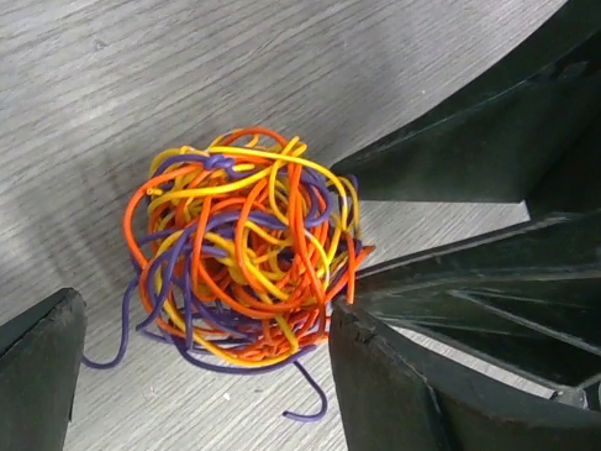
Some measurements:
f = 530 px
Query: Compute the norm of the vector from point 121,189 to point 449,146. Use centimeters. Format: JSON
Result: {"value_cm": 11}
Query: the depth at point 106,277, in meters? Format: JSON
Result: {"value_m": 0.16}
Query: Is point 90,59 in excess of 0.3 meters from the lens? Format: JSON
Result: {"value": false}
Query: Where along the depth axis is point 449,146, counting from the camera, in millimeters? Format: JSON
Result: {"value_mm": 191}
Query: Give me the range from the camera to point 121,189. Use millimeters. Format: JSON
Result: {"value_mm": 162}
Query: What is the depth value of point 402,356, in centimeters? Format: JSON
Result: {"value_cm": 10}
